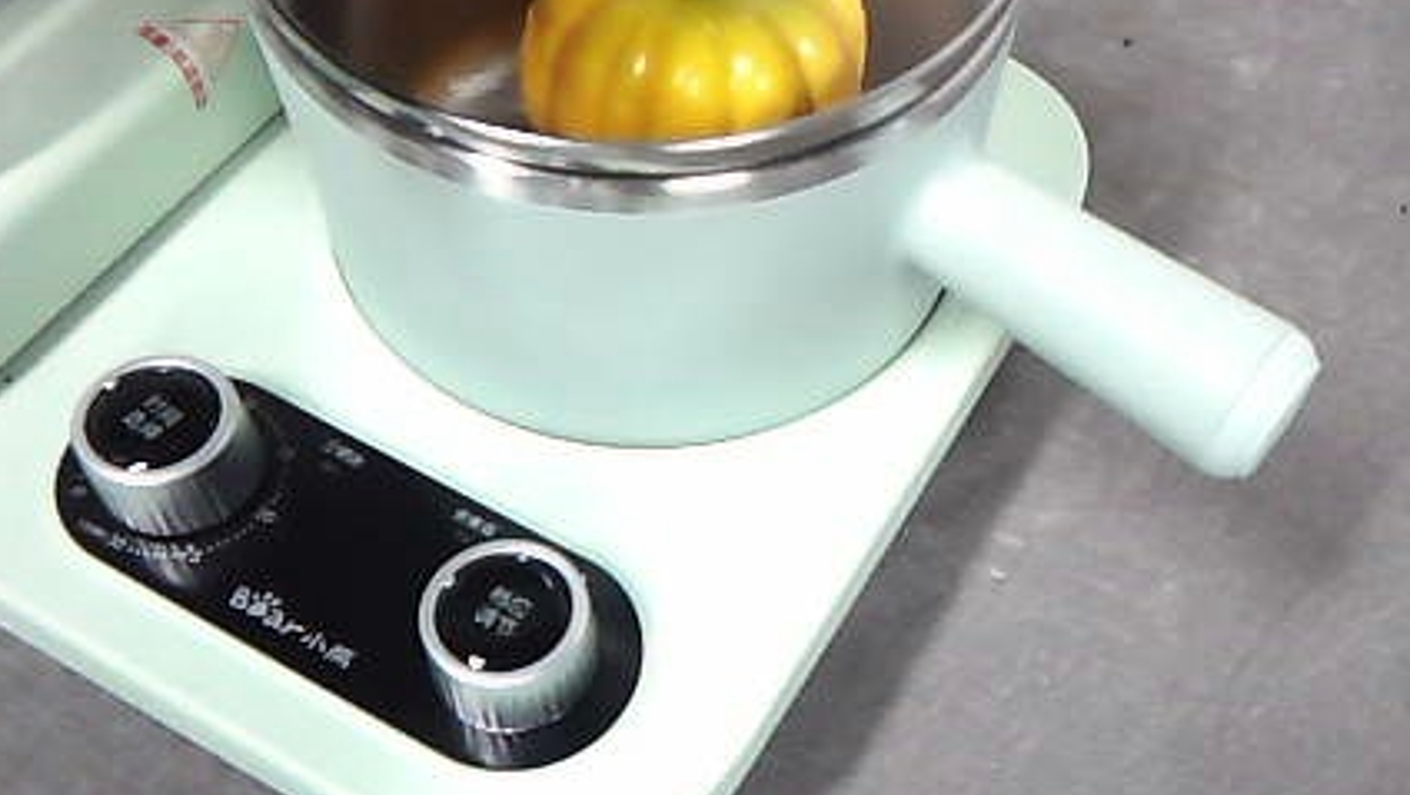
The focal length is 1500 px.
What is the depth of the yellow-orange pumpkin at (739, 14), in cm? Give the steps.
True size ≈ 7.8 cm
Opposite edges: (524, 23), (867, 9)
Size in the image = √((867 − 524)² + (23 − 9)²) = 343 px
Depth = focal length × true size / size in the image = 1500 × 7.8 / 343 = 34.1 cm
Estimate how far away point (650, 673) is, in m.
0.30
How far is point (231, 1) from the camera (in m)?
0.35
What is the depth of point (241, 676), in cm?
29.8
